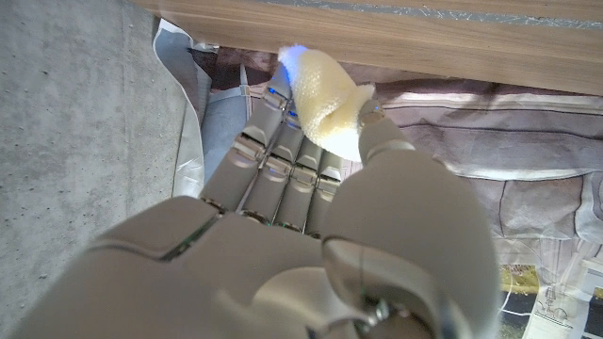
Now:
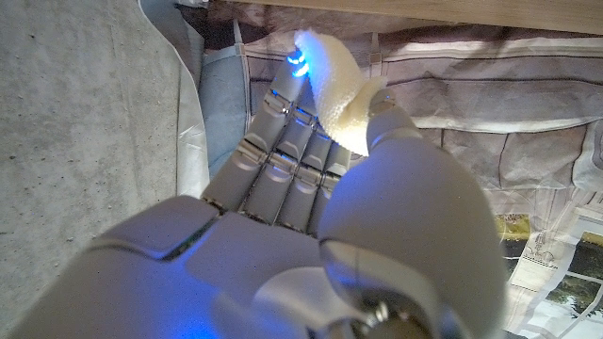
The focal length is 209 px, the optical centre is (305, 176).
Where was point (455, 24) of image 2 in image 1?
[447, 78]
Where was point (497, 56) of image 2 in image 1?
[489, 107]
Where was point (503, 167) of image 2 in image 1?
[504, 214]
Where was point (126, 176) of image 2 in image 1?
[117, 208]
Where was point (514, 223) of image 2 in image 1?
[521, 275]
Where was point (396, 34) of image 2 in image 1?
[392, 84]
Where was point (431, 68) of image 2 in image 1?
[426, 115]
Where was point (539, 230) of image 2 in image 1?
[548, 283]
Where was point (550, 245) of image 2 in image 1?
[562, 300]
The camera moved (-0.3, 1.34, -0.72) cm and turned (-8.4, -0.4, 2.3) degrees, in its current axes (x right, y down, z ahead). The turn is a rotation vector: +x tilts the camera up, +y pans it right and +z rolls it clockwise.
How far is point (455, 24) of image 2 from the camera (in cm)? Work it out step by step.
Same point in image 1: (447, 78)
Lens distortion: small, but non-square pixels can throw off triangulation
Depth by eye ≈ 47.0 cm
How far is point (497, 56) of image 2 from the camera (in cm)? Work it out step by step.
Same point in image 1: (489, 107)
Lens distortion: small, but non-square pixels can throw off triangulation
Depth by eye ≈ 49.2 cm
